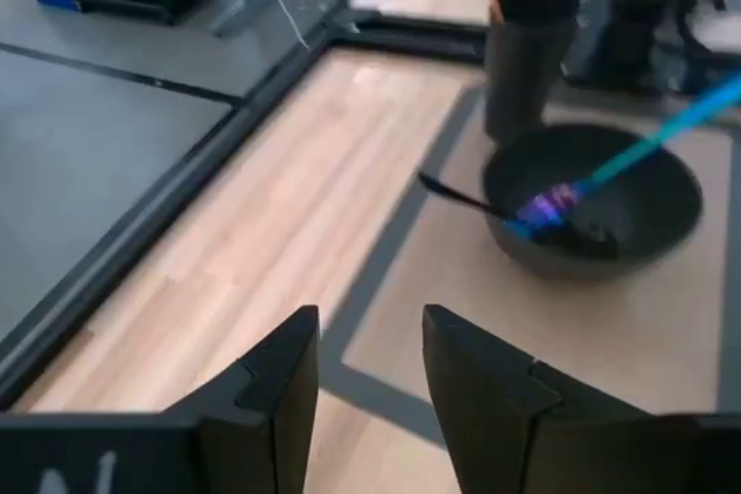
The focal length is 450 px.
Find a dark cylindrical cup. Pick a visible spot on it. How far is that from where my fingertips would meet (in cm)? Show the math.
Where the fingertips would meet: at (374, 329), depth ≈ 11.0 cm
Dark cylindrical cup: at (531, 39), depth ≈ 37.0 cm
Forward = object depth − fingertip depth = 37.0 − 11.0 = 26.0 cm
Right of the fingertips ≈ 15.7 cm
Down from the fingertips ≈ -19.7 cm
Total distance = √(forward² + right² + down²) = √(26.0² + 15.7² + (-19.7)²) = 36.2 cm
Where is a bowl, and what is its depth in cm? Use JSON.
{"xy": [645, 206], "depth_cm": 34.9}
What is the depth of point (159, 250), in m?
0.453
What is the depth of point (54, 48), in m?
2.855
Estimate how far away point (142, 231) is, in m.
0.455
